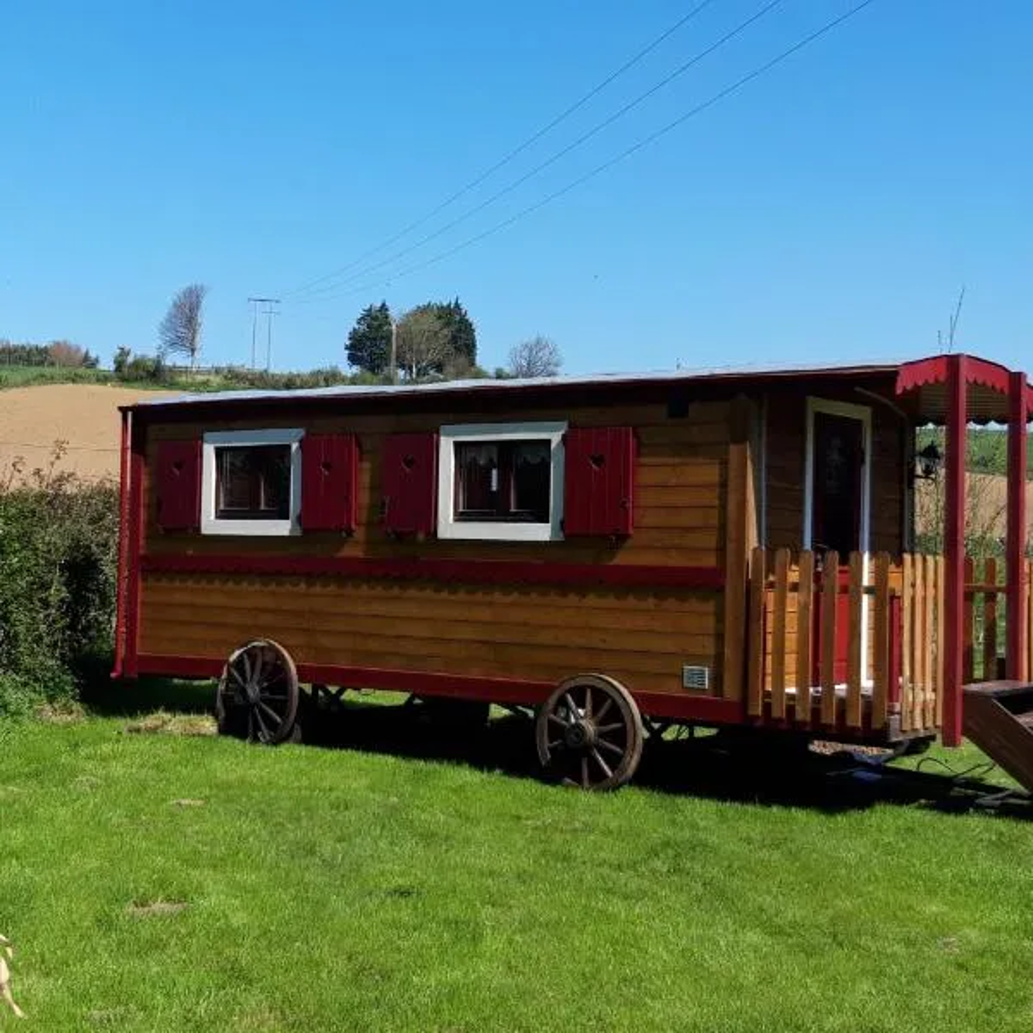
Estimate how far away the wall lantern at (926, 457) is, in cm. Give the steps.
Edge pixels: (931, 440), (928, 480)
True size ~ 30.3 cm
Size in pixels = sqrt((931 - 928)**2 + (480 - 440)**2) = 40 px
Focal length ~ 1320 px
Distance from the camera = focal length * true size / size in pixels = 1320 * 30.3 / 40 = 999.9 cm
